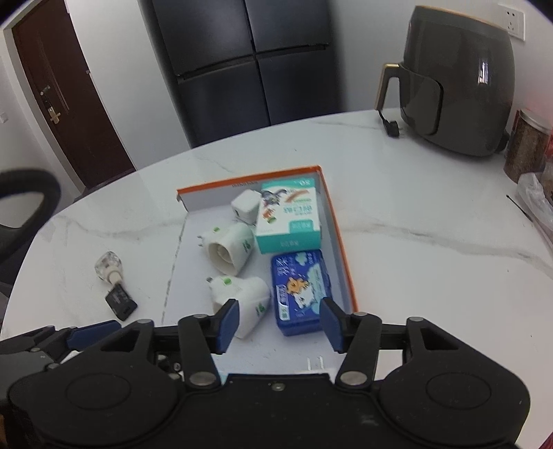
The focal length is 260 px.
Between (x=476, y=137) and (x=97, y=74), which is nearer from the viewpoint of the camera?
(x=476, y=137)

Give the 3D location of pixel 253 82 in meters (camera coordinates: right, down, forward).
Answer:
(-0.127, -0.801, 1.113)

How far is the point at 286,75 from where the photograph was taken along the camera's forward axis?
112.1 centimetres

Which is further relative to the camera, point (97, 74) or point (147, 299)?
point (97, 74)

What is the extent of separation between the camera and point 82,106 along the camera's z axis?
1492mm

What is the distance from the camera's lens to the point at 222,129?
127.7 centimetres

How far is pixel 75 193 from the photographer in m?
1.93

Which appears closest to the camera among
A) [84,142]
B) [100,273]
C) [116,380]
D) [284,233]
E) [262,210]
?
[116,380]

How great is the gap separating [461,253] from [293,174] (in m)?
0.27

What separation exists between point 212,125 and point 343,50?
80.7 centimetres

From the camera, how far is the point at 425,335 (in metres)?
0.08

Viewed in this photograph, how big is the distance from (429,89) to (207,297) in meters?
0.50

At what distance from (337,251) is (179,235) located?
9.73 inches

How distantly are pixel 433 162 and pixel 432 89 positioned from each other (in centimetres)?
14.3

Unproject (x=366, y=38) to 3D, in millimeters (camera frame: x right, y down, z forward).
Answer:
(381, -886, 813)

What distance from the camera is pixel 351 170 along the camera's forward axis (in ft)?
1.39

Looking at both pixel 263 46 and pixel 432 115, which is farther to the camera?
pixel 263 46

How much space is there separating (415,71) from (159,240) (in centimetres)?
56.0

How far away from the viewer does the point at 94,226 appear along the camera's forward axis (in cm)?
45.9

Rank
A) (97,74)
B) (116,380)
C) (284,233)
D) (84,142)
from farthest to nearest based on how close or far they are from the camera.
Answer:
(84,142), (97,74), (284,233), (116,380)

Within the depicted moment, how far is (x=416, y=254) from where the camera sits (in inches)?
11.72

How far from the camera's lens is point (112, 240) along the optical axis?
41.6 centimetres

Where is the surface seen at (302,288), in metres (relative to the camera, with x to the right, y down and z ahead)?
(0.024, 0.046, 0.257)
